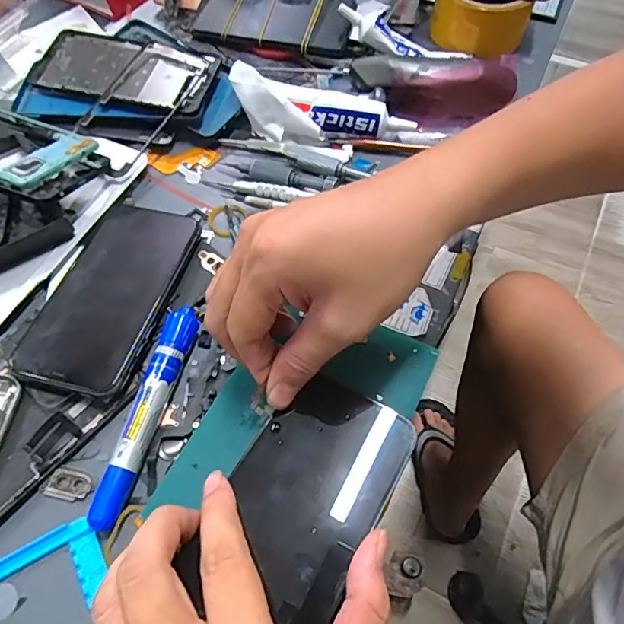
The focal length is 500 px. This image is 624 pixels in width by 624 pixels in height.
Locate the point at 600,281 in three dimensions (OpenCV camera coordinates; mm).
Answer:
(705, -73, 1225)

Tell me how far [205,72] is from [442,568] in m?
0.871

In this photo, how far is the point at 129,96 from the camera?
17.02 inches

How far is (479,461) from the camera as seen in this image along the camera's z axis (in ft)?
2.931

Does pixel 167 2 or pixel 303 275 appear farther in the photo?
pixel 167 2

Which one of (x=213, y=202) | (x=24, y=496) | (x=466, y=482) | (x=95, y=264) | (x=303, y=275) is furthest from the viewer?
(x=466, y=482)

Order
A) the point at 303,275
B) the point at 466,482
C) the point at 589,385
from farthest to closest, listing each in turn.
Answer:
the point at 466,482 → the point at 589,385 → the point at 303,275

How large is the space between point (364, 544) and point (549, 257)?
1208mm

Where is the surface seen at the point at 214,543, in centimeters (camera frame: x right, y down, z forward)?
(-4.3, 10.1, 22.0)

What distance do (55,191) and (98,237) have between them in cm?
4.3

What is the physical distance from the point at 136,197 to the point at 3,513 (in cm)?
24.3

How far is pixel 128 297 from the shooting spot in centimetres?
32.8

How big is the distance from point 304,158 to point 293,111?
42 mm

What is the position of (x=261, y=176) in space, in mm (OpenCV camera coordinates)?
(-41, -110, 405)

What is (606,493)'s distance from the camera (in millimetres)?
511

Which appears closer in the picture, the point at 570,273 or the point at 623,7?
the point at 570,273

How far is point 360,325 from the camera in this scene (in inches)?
9.32

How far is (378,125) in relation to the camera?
1.383 ft

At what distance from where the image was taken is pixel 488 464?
0.889m

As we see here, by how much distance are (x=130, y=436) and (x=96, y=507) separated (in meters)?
0.039

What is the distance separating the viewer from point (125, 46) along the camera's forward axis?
0.458 metres

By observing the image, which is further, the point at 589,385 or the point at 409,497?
the point at 409,497

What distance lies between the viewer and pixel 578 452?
0.537 meters
